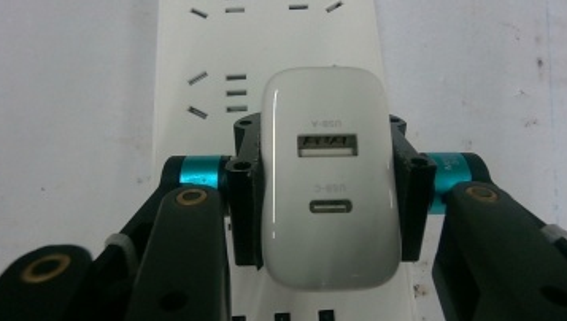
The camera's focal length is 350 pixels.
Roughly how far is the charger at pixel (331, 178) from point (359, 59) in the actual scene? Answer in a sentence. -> The charger at pixel (331, 178) and point (359, 59) sit about 68 mm from each other.
